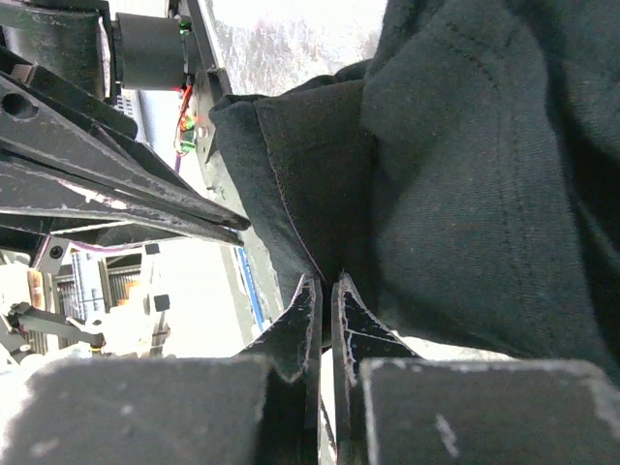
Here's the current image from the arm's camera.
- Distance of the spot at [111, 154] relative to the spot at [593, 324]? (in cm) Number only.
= 14.6
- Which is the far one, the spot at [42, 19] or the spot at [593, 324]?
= spot at [42, 19]
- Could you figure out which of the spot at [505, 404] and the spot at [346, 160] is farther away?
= spot at [346, 160]
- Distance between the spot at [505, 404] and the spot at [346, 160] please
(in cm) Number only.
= 11.0
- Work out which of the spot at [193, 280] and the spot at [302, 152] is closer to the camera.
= spot at [302, 152]
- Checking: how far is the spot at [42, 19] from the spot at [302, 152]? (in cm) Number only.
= 28.1
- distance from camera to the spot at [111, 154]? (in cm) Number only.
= 14.3
